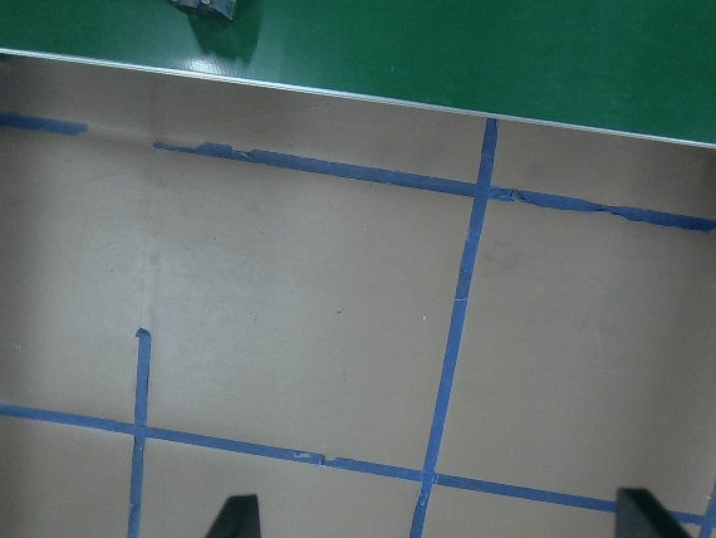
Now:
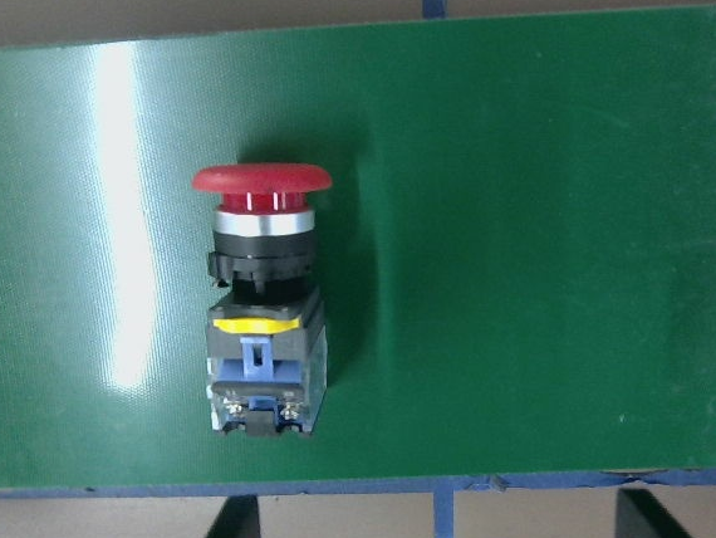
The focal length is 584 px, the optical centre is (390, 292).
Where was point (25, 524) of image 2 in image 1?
[195, 175]
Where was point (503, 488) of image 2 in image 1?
[520, 202]
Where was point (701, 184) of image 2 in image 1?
out of view
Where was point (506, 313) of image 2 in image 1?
[556, 17]
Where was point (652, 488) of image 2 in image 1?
[616, 219]
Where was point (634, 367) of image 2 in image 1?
[621, 63]
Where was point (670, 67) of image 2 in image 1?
out of view
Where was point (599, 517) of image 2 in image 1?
[579, 234]
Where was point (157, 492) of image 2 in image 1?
[292, 165]
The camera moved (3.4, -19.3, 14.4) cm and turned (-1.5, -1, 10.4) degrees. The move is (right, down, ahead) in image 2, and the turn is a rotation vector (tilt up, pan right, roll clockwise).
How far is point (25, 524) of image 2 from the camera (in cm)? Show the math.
In image 1: (195, 175)
Lens distortion: small
Without the rotation = (195, 175) rotated by (1.5, 1, -10.4) degrees = (186, 196)
Parallax in y = 196 - 524 = -328 px
Pixels from centre = 196 - 292 = -96 px
Depth = (focal length · move down - pixels from centre · move ahead) / parallax = (584 · (-19.3) - (-96) · 14.4) / (-328) = (-11271.2 - (-1382.4)) / (-328) = -9888.8 / (-328) = 30.1 cm
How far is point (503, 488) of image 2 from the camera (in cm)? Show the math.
In image 1: (520, 202)
Lens distortion: small
Without the rotation = (520, 202) rotated by (1.5, 1, -10.4) degrees = (511, 163)
Parallax in y = 163 - 488 = -325 px
Pixels from centre = 163 - 292 = -129 px
Depth = (focal length · move down - pixels from centre · move ahead) / parallax = (584 · (-19.3) - (-129) · 14.4) / (-325) = (-11271.2 - (-1857.6)) / (-325) = -9413.6 / (-325) = 29.0 cm
